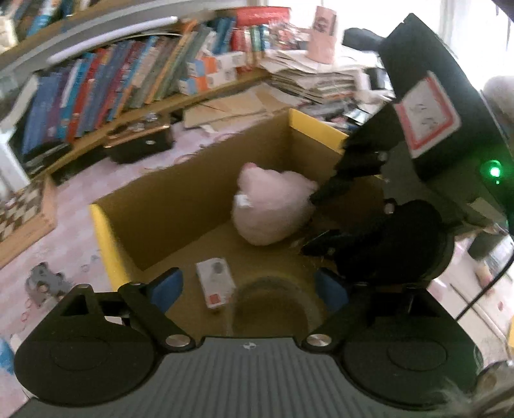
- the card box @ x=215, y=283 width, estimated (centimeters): 3.2
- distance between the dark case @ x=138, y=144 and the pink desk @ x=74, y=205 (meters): 0.164
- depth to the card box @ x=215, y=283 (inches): 9.0
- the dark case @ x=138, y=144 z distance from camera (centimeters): 39.2
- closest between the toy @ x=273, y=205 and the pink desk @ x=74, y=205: toy
